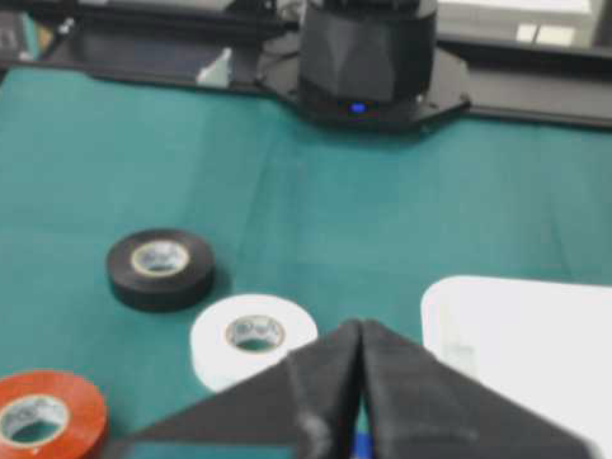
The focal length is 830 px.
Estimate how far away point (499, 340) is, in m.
0.528
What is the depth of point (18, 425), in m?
0.442
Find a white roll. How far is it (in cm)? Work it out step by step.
Pixel: (244, 335)
Edge pixels: (191, 360), (298, 307)
Apparent size = √((298 - 191)² + (360 - 307)²) = 119 px
Physical size ≈ 7.5 cm
Distance from the camera = focal length × physical size / apparent size = 830 × 7.5 / 119 = 52.3 cm
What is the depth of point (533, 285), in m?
0.526
